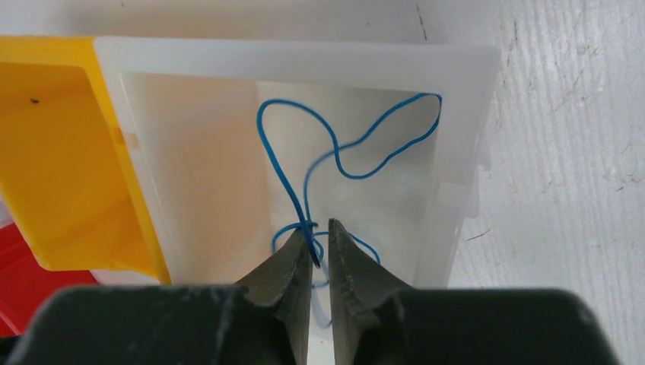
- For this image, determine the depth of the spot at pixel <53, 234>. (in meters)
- Maybe 0.213 meters.
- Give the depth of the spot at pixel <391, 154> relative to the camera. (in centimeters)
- It's about 17.5 centimeters away.
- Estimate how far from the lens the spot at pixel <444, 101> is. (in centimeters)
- The depth is 8.0 centimeters.
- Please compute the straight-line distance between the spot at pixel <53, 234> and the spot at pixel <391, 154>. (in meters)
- It comes to 0.220 meters.
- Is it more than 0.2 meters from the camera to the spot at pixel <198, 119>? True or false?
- False
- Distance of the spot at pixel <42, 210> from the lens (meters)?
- It's 0.205 meters away.
